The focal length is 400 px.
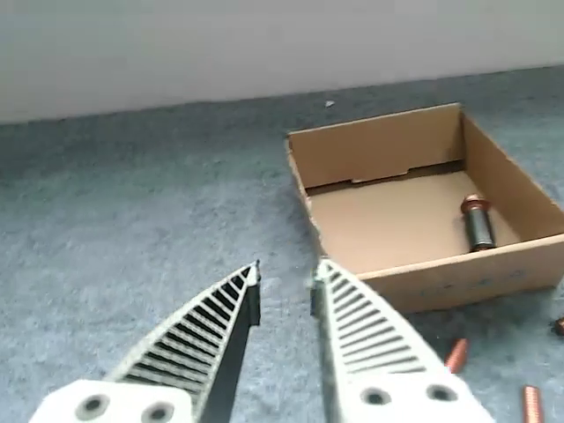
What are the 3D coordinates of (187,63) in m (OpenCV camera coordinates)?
(-0.110, -0.171, 0.462)

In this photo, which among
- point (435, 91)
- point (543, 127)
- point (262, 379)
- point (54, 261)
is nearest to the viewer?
point (262, 379)

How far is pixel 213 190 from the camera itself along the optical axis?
14.73 inches

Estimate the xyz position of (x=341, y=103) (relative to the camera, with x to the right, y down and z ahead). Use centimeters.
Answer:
(6.9, -12.5, 46.3)

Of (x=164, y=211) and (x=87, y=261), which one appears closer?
(x=87, y=261)

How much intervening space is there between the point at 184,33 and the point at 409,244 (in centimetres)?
32.9

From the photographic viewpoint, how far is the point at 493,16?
43.6cm

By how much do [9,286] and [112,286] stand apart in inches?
3.44

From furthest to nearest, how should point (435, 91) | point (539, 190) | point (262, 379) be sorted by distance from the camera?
1. point (435, 91)
2. point (539, 190)
3. point (262, 379)

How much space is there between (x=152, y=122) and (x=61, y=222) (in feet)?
0.55

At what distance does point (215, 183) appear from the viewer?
0.38 meters

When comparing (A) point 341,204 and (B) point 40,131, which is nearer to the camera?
(A) point 341,204

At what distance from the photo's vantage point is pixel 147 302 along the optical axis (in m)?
0.29

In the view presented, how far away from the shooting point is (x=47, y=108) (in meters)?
0.50

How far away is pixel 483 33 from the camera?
0.45 meters

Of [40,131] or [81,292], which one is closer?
[81,292]

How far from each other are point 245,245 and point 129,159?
18.8 centimetres

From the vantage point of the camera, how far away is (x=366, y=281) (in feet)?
0.74

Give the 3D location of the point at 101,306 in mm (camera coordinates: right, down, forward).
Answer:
(-132, 70, 293)

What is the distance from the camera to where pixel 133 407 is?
7.1cm

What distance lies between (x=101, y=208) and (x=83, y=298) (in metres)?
0.10

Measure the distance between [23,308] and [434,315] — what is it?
29.5cm

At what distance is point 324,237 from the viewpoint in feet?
1.03
